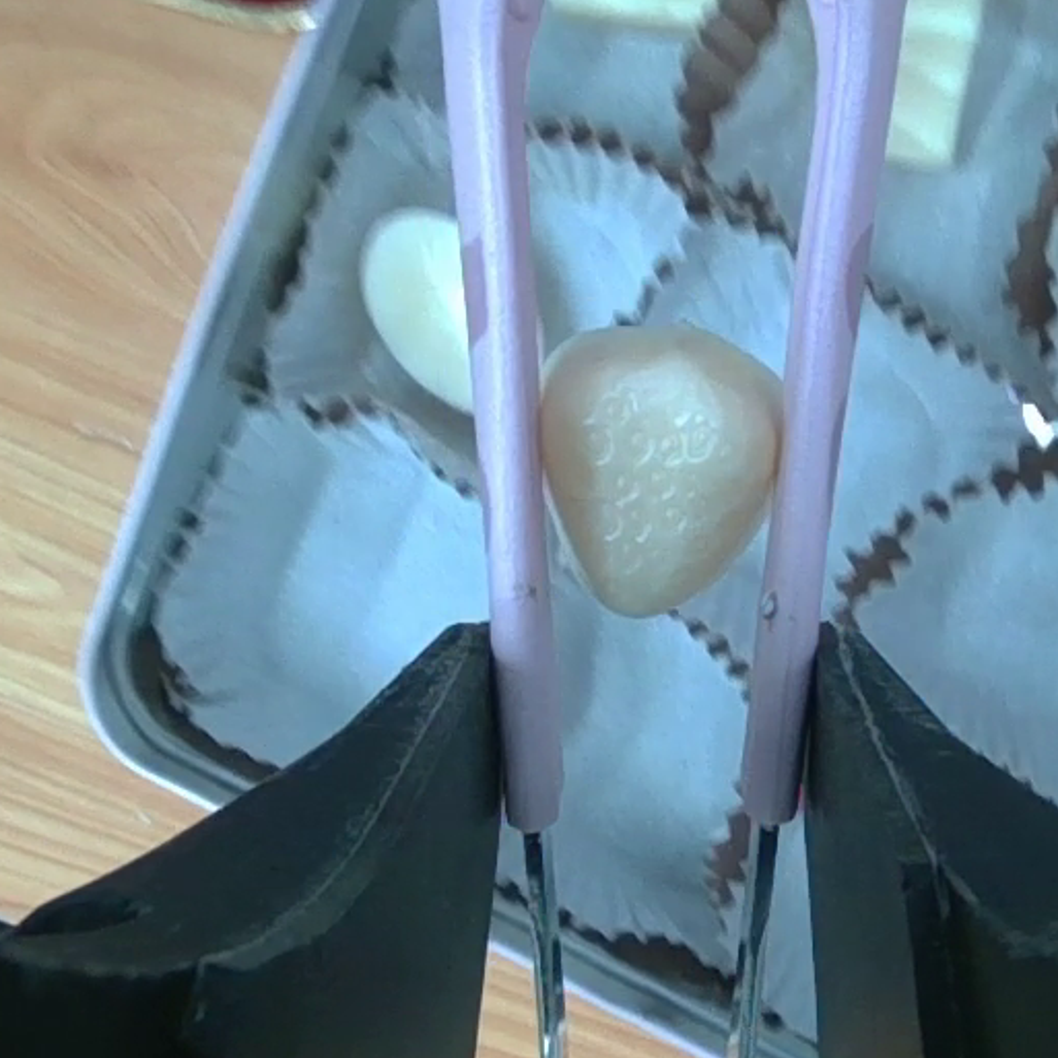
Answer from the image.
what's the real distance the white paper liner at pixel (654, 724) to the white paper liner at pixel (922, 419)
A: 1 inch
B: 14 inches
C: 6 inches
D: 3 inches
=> D: 3 inches
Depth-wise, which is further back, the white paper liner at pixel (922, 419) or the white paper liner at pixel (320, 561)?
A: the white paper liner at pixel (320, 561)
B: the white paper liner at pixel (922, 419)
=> A: the white paper liner at pixel (320, 561)
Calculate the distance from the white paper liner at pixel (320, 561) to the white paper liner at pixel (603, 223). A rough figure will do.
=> 4 inches
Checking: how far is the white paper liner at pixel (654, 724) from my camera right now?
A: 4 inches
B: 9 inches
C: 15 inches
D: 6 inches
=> B: 9 inches
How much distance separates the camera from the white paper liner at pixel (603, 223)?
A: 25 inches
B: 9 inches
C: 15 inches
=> B: 9 inches
